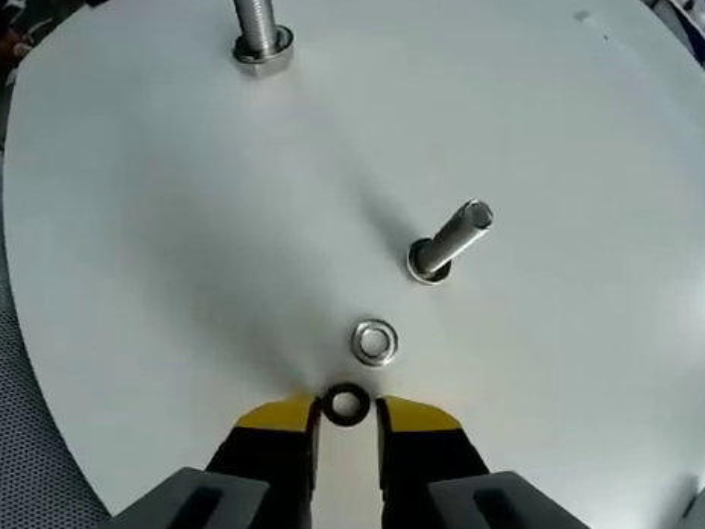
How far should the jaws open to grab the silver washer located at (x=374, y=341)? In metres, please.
0.018m
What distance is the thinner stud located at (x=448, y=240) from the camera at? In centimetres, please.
9.3cm
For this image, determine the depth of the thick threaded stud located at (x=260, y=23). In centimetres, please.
12.5cm
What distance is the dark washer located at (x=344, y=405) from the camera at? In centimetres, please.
11.8cm
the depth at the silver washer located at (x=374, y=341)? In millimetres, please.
124mm
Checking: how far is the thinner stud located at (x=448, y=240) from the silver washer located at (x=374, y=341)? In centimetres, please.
5.3cm
